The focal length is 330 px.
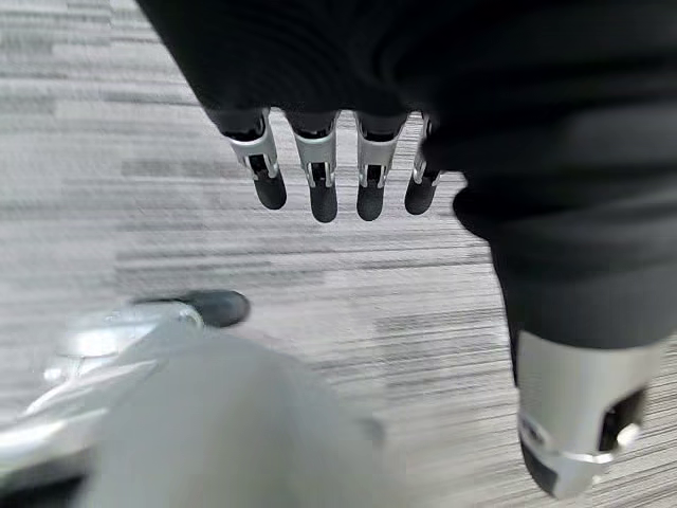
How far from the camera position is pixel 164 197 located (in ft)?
1.725

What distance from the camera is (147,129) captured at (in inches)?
20.64

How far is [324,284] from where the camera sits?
22.99 inches

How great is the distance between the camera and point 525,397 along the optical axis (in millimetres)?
80

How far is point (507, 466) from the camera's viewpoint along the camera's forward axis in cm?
70.0

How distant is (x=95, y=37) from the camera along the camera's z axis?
0.511m

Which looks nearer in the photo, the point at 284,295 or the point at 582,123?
the point at 582,123

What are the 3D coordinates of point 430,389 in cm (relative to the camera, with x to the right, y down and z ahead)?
(16.2, 22.6, 64.1)

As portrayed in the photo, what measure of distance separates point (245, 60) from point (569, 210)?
0.070 metres

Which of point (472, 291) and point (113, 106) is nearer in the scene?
point (113, 106)

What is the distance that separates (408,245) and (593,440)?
56.6 cm

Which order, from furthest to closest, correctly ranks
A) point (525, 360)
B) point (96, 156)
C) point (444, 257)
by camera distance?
1. point (444, 257)
2. point (96, 156)
3. point (525, 360)

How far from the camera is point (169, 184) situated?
0.528 meters

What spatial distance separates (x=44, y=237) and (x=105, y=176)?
0.125 m

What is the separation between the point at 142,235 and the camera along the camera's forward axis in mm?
517

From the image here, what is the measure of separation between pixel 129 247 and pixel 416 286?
48.7cm

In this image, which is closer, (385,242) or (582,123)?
(582,123)

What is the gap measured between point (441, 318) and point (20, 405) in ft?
2.292

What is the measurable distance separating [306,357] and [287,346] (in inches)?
1.52

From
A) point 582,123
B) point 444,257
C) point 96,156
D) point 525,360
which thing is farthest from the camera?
point 444,257

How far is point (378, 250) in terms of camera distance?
611 millimetres

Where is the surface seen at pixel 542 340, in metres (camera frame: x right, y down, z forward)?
(0.039, 0.014, 0.067)

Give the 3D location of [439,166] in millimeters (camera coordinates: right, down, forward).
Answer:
(18, -21, 65)
